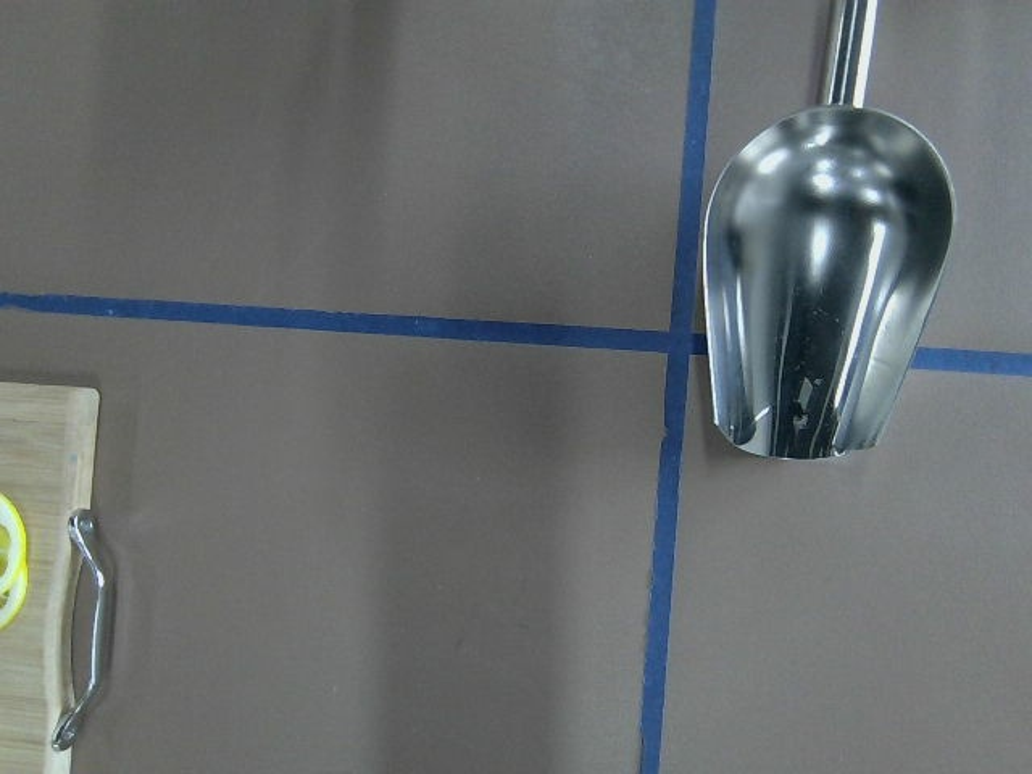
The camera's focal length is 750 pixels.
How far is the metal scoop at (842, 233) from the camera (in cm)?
29.5
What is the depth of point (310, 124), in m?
0.375
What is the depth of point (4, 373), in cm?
39.2
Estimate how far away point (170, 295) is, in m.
0.381
